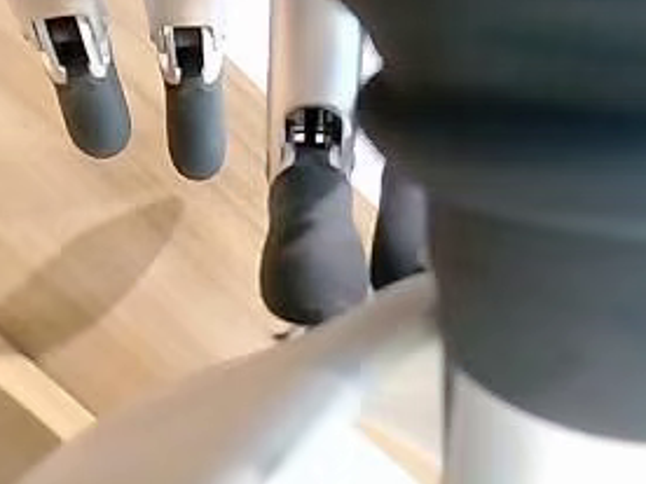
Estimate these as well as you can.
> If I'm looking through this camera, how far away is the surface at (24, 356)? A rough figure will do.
12 centimeters.
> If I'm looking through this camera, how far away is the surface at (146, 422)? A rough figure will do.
7 centimeters.
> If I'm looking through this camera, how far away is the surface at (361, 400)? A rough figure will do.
6 centimeters.
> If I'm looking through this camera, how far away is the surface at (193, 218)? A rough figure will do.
14 centimeters.
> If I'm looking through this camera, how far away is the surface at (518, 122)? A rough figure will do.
5 centimeters.
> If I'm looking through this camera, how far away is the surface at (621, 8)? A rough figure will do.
4 centimeters.
